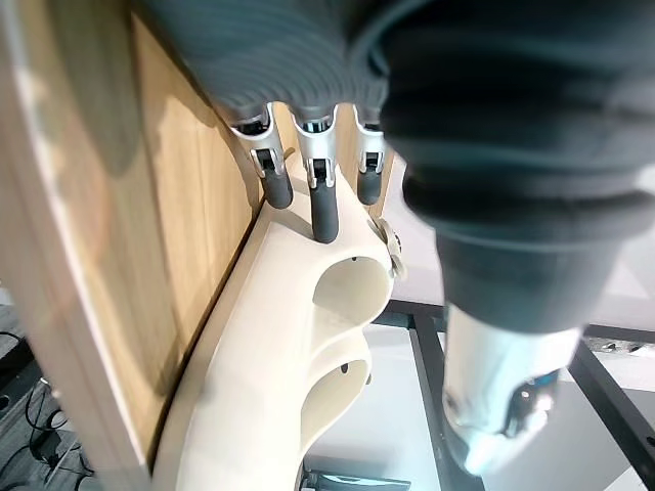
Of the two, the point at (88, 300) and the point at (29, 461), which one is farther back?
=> point at (29, 461)
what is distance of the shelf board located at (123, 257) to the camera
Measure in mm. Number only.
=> 42
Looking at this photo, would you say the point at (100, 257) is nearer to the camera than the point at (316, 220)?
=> yes
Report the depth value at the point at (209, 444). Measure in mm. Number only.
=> 61
